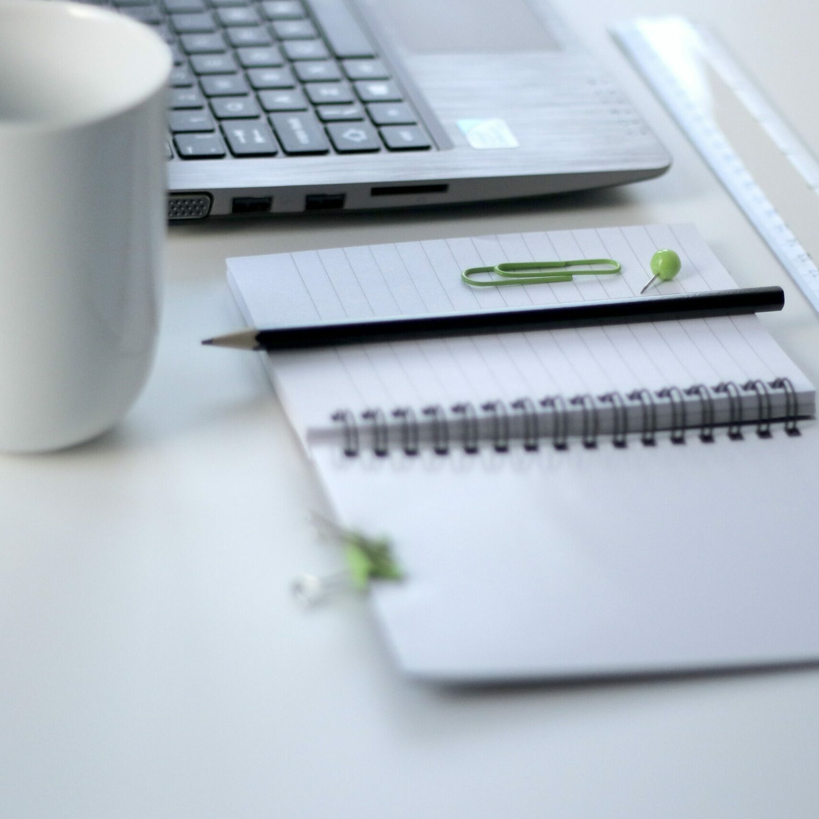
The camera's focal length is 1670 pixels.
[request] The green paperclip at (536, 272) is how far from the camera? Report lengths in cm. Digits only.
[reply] 51.6
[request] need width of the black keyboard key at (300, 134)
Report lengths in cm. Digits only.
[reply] 1.5
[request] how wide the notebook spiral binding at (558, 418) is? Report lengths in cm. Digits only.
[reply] 1.4
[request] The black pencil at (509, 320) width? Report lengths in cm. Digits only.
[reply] 0.6
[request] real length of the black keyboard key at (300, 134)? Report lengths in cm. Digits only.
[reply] 2.2
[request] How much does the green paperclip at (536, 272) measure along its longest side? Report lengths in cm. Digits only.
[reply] 4.9
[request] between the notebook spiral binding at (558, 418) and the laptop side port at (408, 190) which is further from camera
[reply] laptop side port
